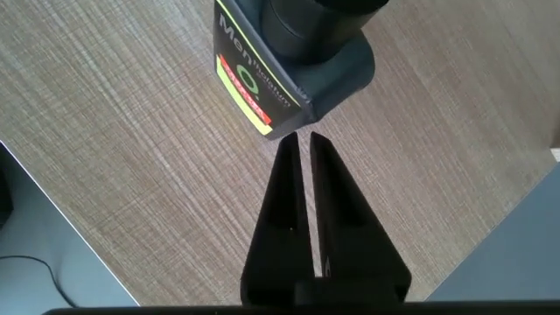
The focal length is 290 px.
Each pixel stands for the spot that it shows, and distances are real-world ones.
point-to-point distance point (95, 80)–point (135, 115) = 3.2 cm
nearer the camera, point (224, 255) or point (445, 219) = point (224, 255)
distance between point (445, 219) and point (437, 159) = 4.9 cm
point (224, 255) → point (3, 263) length = 95.9 cm
point (135, 115) depth (from camera) = 18.3 cm
closest between point (3, 264) and point (95, 80) = point (95, 80)
far object point (437, 159) vs point (3, 263) = point (3, 263)
